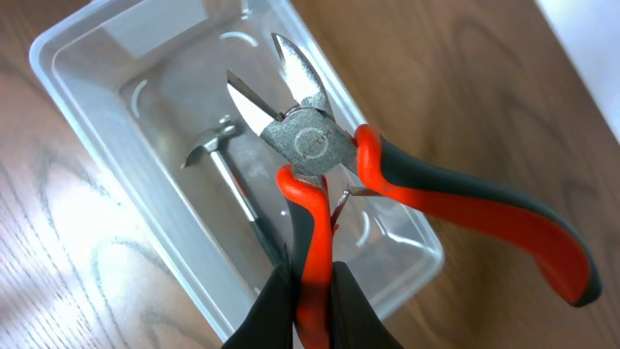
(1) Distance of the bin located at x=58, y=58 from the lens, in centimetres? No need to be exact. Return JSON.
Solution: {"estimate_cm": 23}
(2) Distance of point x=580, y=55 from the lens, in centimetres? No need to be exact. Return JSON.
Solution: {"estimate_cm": 37}
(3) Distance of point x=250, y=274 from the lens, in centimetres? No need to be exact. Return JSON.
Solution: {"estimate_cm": 33}
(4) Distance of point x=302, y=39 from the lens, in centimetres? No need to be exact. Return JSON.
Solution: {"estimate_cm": 25}
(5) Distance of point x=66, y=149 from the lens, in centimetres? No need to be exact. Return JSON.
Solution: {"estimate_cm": 31}
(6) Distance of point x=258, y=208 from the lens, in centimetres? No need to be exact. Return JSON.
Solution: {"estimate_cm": 34}
